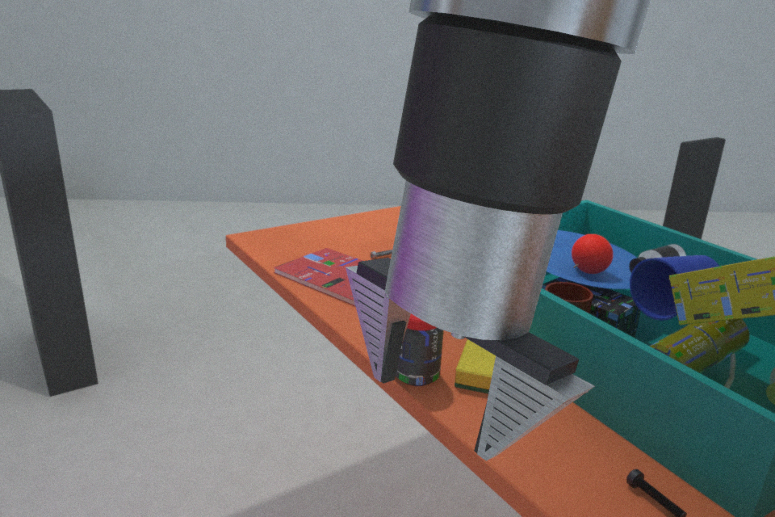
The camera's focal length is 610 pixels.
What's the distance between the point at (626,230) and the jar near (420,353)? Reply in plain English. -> The estimated distance from the jar near (420,353) to the point at (626,230) is 56.6 cm.
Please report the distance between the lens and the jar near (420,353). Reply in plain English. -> Looking through the camera, the jar near (420,353) is about 77.9 cm away.
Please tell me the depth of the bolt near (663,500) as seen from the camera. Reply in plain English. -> The z-distance from the camera to the bolt near (663,500) is 61.2 cm.
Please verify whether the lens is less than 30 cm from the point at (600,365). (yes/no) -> no
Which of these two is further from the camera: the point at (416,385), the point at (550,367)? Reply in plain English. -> When the point at (416,385) and the point at (550,367) are compared by camera distance, the farther is the point at (416,385).
